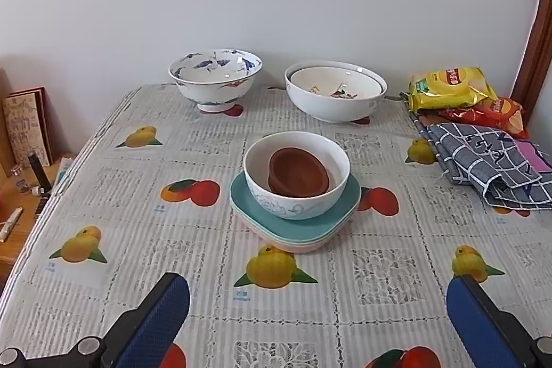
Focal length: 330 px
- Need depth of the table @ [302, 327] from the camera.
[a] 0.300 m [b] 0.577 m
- [a]
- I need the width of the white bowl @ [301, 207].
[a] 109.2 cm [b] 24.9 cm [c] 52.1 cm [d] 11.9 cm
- [d]
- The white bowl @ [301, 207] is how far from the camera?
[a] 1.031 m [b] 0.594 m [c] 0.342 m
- [c]
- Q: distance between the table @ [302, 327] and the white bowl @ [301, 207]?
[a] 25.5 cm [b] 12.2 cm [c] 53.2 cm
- [b]
